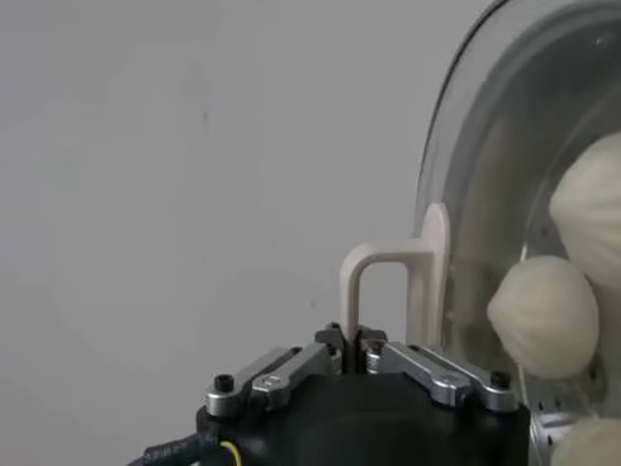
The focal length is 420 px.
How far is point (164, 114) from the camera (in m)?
0.515
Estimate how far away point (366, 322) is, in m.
0.559
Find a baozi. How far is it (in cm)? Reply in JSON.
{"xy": [541, 309], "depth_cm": 25.5}
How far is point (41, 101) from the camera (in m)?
0.513
